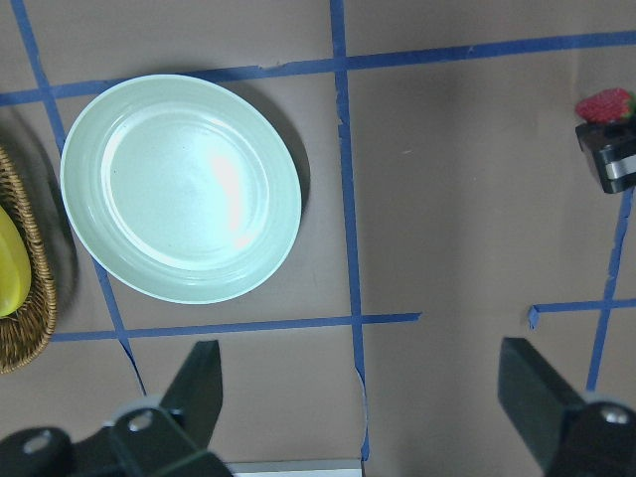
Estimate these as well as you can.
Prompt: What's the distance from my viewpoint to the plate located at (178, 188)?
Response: 0.395 m.

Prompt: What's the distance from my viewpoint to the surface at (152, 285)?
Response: 0.417 m.

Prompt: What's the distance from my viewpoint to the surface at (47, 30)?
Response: 0.353 m.

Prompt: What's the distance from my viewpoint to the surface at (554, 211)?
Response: 0.401 m.

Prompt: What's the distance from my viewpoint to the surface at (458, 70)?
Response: 0.356 m.

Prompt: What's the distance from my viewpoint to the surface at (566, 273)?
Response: 0.425 m.

